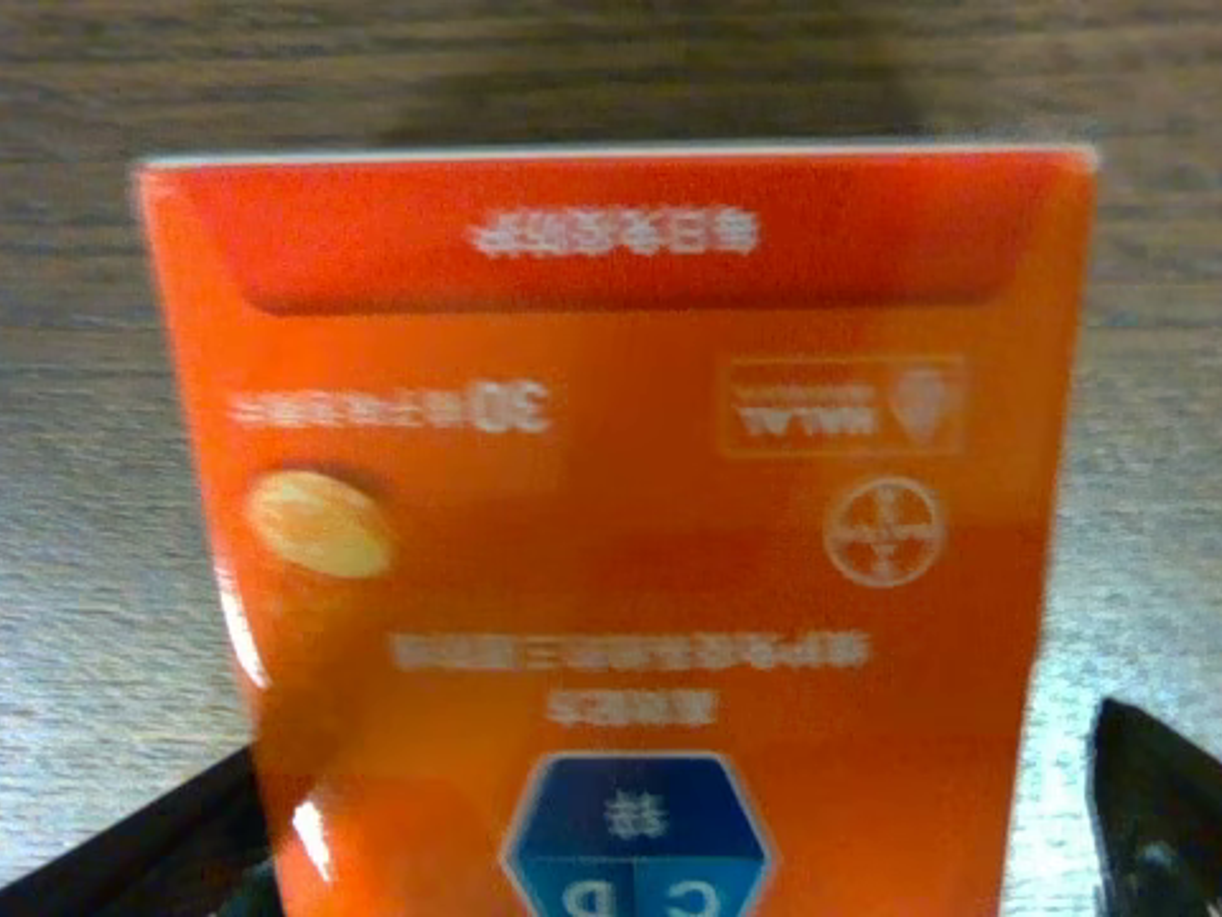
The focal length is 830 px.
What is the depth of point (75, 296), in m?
0.10
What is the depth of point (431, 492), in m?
0.06
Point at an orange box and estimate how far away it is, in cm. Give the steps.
Location: (625, 396)
Edge pixels: (210, 531), (1047, 531)
Span in pixels = 1047 - 210 = 837 px
Physical span ~ 6.6 cm
Distance from the camera = focal length * physical span / span in pixels = 830 * 6.6 / 837 = 6.5 cm
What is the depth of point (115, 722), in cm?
11.6
